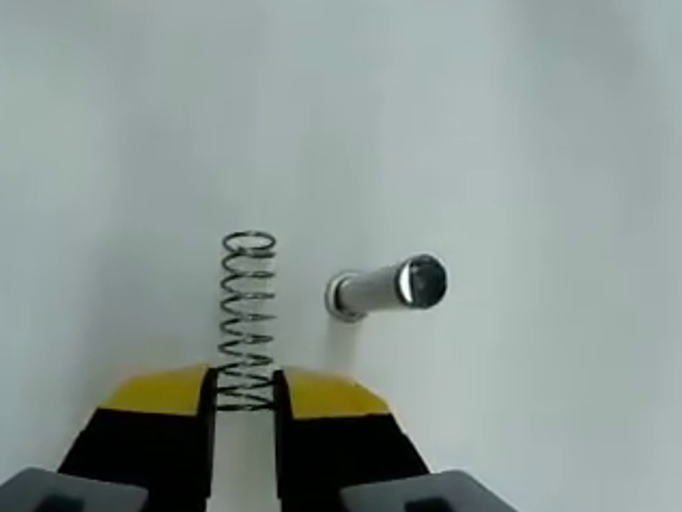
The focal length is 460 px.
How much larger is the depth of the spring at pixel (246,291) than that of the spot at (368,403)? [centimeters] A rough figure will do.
5

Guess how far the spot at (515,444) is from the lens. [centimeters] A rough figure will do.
16

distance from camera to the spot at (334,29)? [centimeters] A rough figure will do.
17

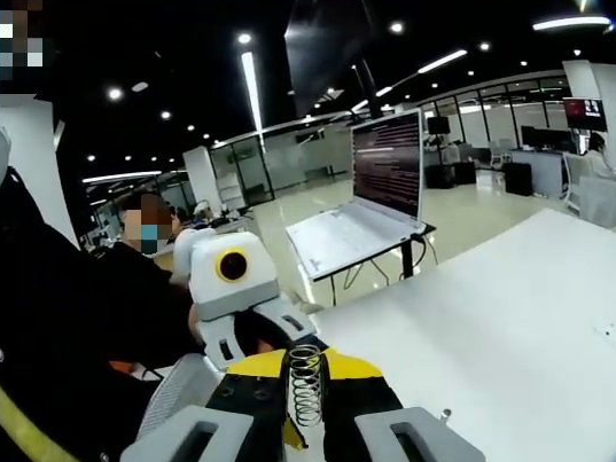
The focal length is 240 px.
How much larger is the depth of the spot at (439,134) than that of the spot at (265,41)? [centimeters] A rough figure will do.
163

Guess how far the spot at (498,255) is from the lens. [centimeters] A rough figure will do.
53

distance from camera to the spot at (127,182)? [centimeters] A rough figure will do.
467

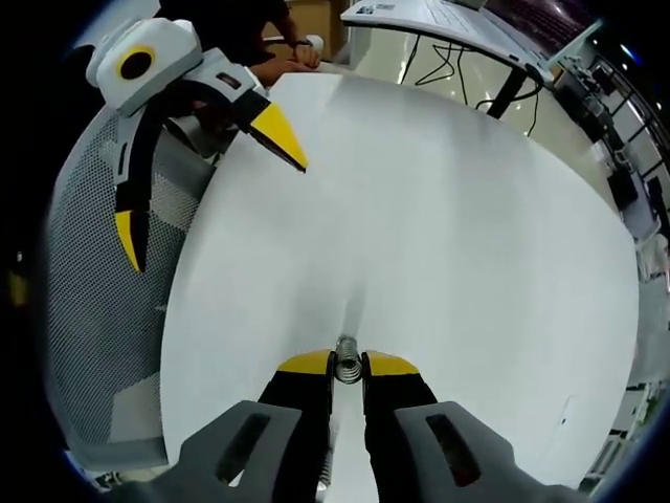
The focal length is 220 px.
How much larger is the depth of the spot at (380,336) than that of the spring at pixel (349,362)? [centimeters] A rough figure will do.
7

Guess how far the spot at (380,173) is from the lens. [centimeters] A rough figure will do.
22

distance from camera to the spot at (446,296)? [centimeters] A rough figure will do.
19

